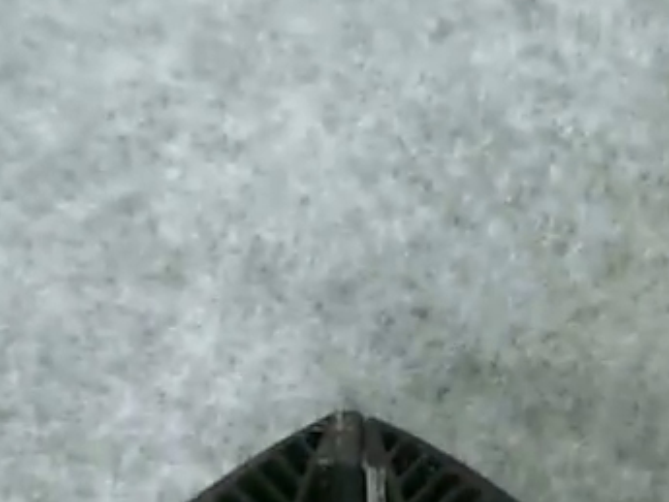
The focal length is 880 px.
**Please report the distance between the lens and the surface at column 549, row 322.
A. 122 mm
B. 56 mm**
A.

**What's the depth to the surface at column 119, row 216?
A. 246 mm
B. 122 mm**
B.

**If I drew a straight line from the surface at column 549, row 322 to the surface at column 627, row 41, how long would it be?
A. 59 mm
B. 39 mm**
B.

**Range to the surface at column 82, row 415?
A. 12 mm
B. 126 mm
C. 58 mm
D. 27 mm**
B.

